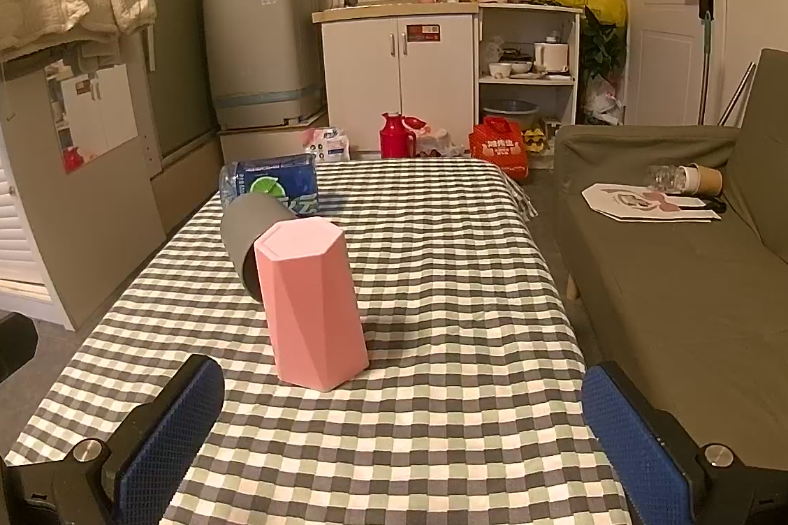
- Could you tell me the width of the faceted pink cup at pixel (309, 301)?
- 2.1 inches.
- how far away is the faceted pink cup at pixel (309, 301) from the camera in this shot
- 9.2 inches.
